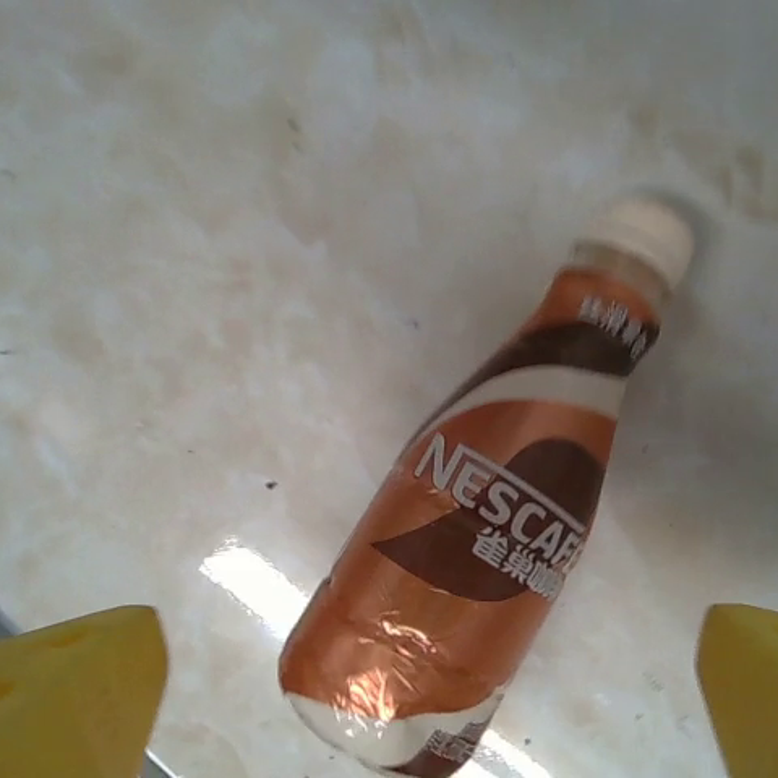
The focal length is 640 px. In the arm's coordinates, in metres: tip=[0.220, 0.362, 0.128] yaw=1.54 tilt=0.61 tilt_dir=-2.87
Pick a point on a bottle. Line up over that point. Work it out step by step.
Bottle: pixel (407, 644)
Spot straight below the gripper: (479, 578)
Error right in the picture: about -0.017 m
Error up in the picture: about -0.015 m
Picture right, in the arm's axes = (cos(yaw), sin(yaw)) = (cos(1.54), sin(1.54)) = (0.031, 1.000)
Picture up, in the arm's axes = (-sin(yaw), cos(yaw)) = (-1.000, 0.031)
Move = error right * picture right + error up * picture up = -0.017 * (0.031, 1.000) + (-0.015) * (-1.000, 0.031) = (0.014, -0.017) m
New position = tip + move = (0.220, 0.362) + (0.014, -0.017) = (0.234, 0.345) m
Length of the move = sqrt(0.014^2 + (-0.017)^2) = 0.022 m
Lined up before moving (within 0.02 m)? 0.022 >= 0.02, so no
